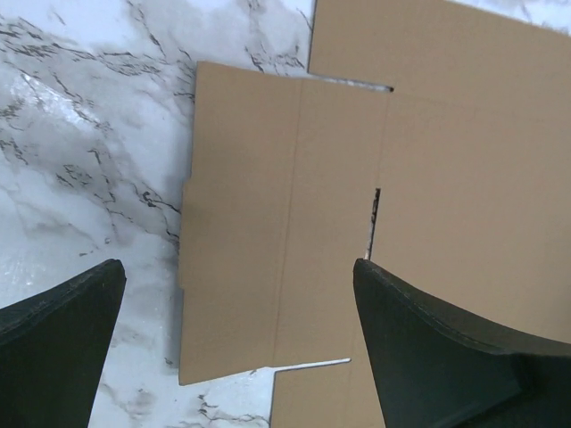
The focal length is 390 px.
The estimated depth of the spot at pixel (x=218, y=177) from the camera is 21.3 cm.
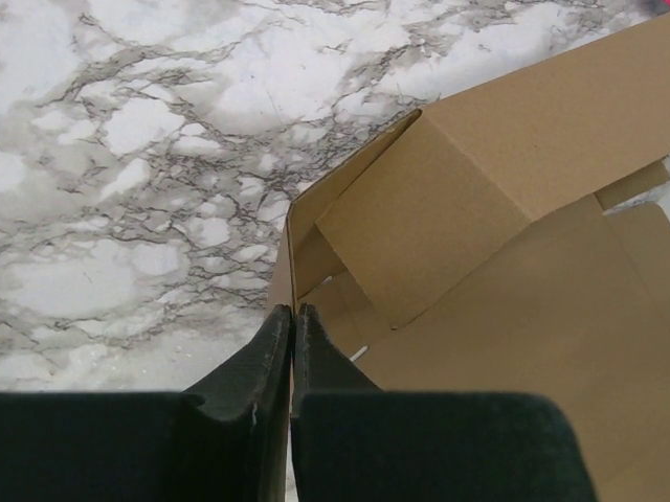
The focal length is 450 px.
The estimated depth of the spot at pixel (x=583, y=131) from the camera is 17.6 cm.
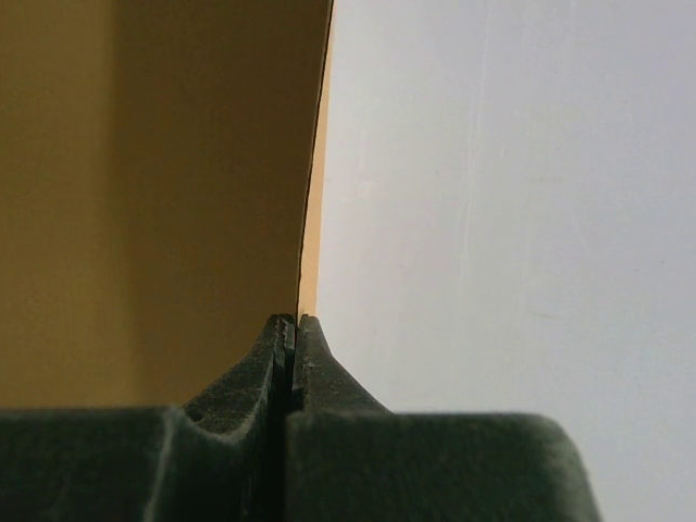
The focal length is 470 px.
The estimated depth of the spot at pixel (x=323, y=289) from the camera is 61.0 cm.
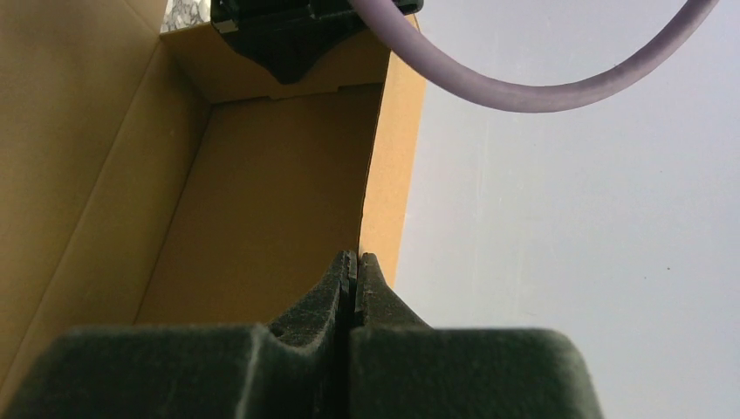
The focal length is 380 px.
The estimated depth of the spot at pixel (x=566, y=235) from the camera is 56.0 cm.
